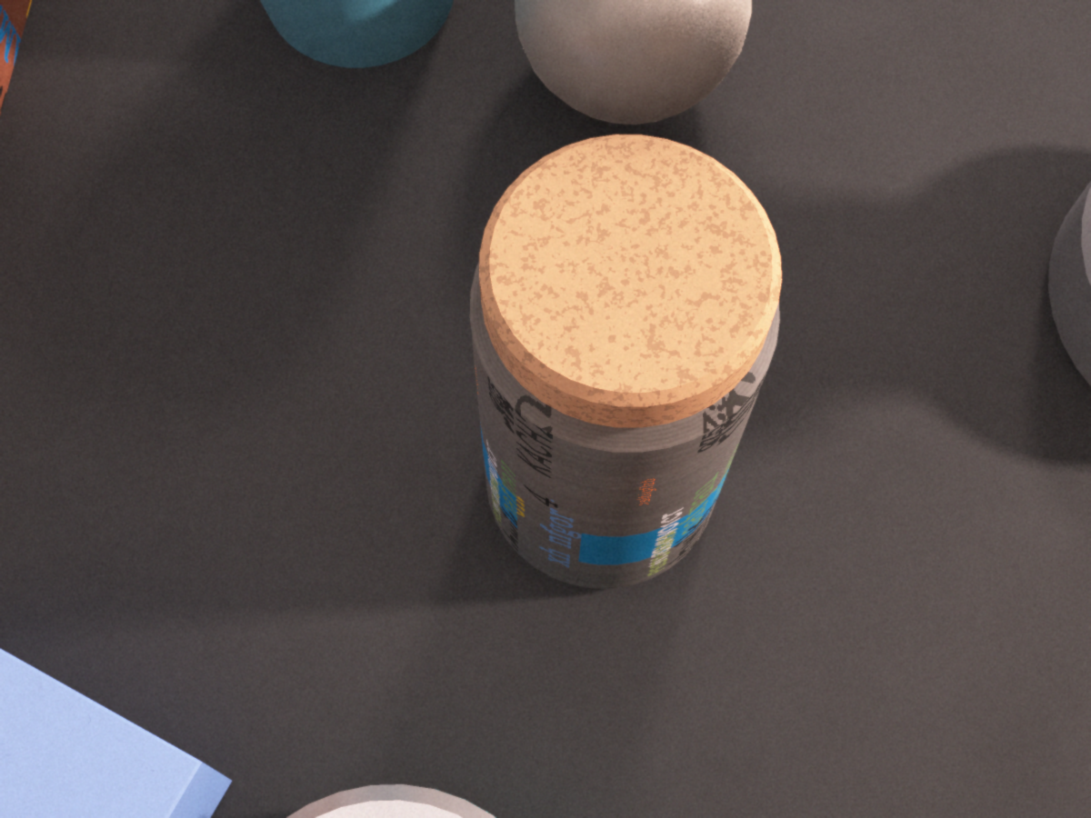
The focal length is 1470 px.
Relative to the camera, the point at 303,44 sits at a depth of 0.440 m.
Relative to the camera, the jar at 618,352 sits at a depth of 0.268 m.
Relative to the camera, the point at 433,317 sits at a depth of 0.417 m.
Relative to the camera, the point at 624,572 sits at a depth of 0.369 m.
